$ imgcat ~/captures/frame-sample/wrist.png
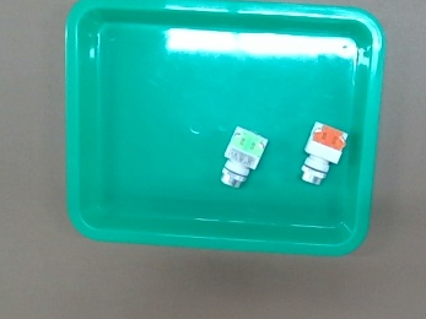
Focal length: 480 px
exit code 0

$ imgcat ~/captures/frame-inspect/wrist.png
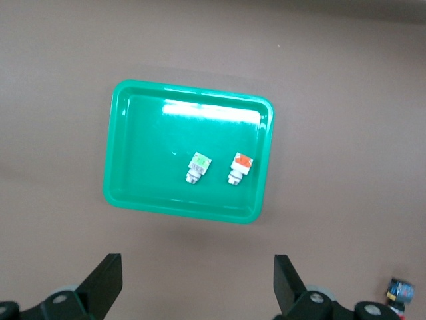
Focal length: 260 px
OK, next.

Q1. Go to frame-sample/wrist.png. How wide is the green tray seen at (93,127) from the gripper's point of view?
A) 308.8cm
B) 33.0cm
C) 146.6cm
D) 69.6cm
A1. B

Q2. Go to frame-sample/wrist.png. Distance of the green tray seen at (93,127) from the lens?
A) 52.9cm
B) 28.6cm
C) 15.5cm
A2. A

